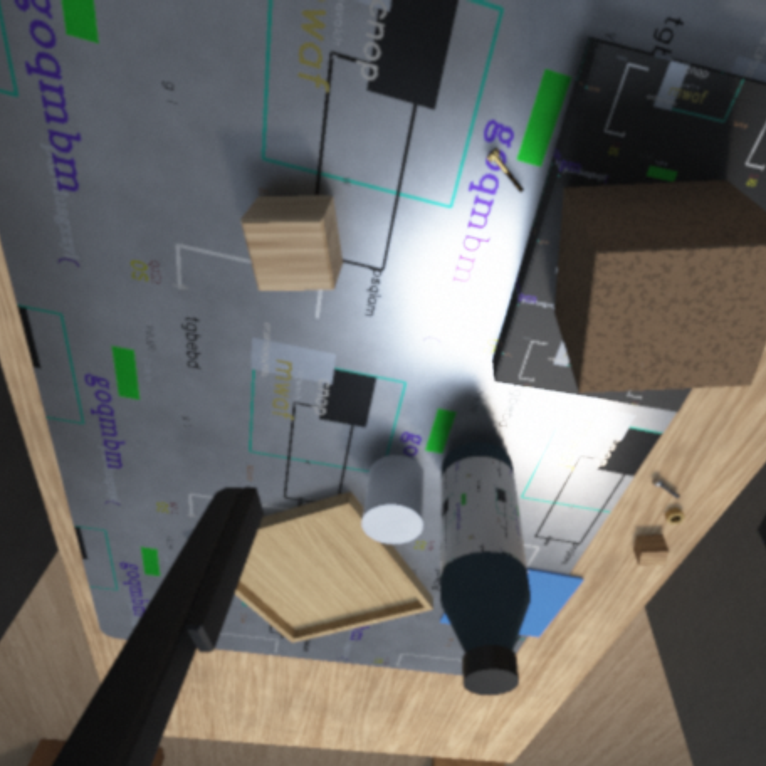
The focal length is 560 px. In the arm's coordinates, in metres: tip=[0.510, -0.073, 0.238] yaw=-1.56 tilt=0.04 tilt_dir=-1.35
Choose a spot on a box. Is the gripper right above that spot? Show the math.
Box: pixel (669, 284)
Where the gripper would land: (467, 145)
Error right in the picture ≈ 0.076 m
Error up in the picture ≈ -0.024 m
Picture right, in the arm's axes = (cos(yaw), sin(yaw)) = (cos(-1.56), sin(-1.56)) = (0.011, -1.000)
Picture up, in the arm's axes = (-sin(yaw), cos(yaw)) = (1.000, 0.011)
Move = error right · picture right + error up · picture up = 0.076 · (0.011, -1.000) + (-0.024) · (1.000, 0.011) = (-0.023, -0.076) m
Target = tip + move = (0.510, -0.073) + (-0.023, -0.076) = (0.487, -0.149) m
Distance to move = √((-0.023)² + (-0.076)²) = 0.079 m
Lined up (within 0.02 m)? 0.079 ≥ 0.02, so no
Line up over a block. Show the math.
Block: pixel (293, 242)
Where the gripper would land: (467, 145)
Error right in the picture ≈ -0.084 m
Error up in the picture ≈ -0.036 m
Picture right, in the arm's axes = (cos(yaw), sin(yaw)) = (cos(-1.56), sin(-1.56)) = (0.011, -1.000)
Picture up, in the arm's axes = (-sin(yaw), cos(yaw)) = (1.000, 0.011)
Move = error right · picture right + error up · picture up = -0.084 · (0.011, -1.000) + (-0.036) · (1.000, 0.011) = (-0.037, 0.084) m
Target = tip + move = (0.510, -0.073) + (-0.037, 0.084) = (0.473, 0.011) m
Distance to move = √((-0.037)² + 0.084²) = 0.092 m
Lined up already (within 0.02 m)? 0.092 ≥ 0.02, so no
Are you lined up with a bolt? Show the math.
Bolt: pixel (504, 168)
Where the gripper would land: (467, 145)
Error right in the picture ≈ 0.018 m
Error up in the picture ≈ -0.008 m
Picture right, in the arm's axes = (cos(yaw), sin(yaw)) = (cos(-1.56), sin(-1.56)) = (0.011, -1.000)
Picture up, in the arm's axes = (-sin(yaw), cos(yaw)) = (1.000, 0.011)
Move = error right · picture right + error up · picture up = 0.018 · (0.011, -1.000) + (-0.008) · (1.000, 0.011) = (-0.008, -0.018) m
Target = tip + move = (0.510, -0.073) + (-0.008, -0.018) = (0.502, -0.091) m
Distance to move = √((-0.008)² + (-0.018)²) = 0.01970 m
Lined up (within 0.02 m)? 0.01970 < 0.02, so yes
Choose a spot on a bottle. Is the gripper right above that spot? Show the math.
Bottle: pixel (482, 565)
Where the gripper would land: (467, 145)
Error right in the picture ≈ 0.012 m
Error up in the picture ≈ -0.198 m
Picture right, in the arm's axes = (cos(yaw), sin(yaw)) = (cos(-1.56), sin(-1.56)) = (0.011, -1.000)
Picture up, in the arm's axes = (-sin(yaw), cos(yaw)) = (1.000, 0.011)
Move = error right · picture right + error up · picture up = 0.012 · (0.011, -1.000) + (-0.198) · (1.000, 0.011) = (-0.198, -0.014) m
Target = tip + move = (0.510, -0.073) + (-0.198, -0.014) = (0.312, -0.087) m
Distance to move = √((-0.198)² + (-0.014)²) = 0.198 m
Lined up (within 0.02 m)? 0.198 ≥ 0.02, so no
